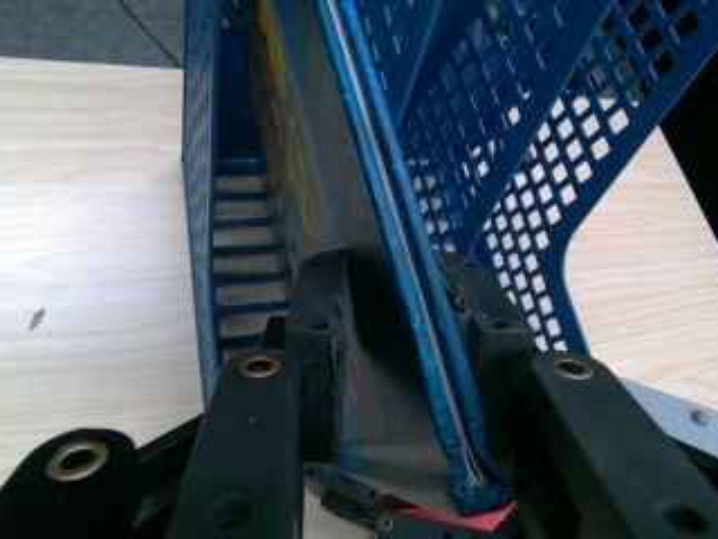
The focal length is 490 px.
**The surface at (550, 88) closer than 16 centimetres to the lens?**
No.

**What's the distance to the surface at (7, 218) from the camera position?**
32.8 centimetres.

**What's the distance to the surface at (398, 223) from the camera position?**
8.9 centimetres.

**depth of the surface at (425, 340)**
8.2 centimetres.

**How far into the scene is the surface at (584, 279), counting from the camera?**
48.0 centimetres.

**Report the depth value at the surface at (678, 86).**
26.8 centimetres.

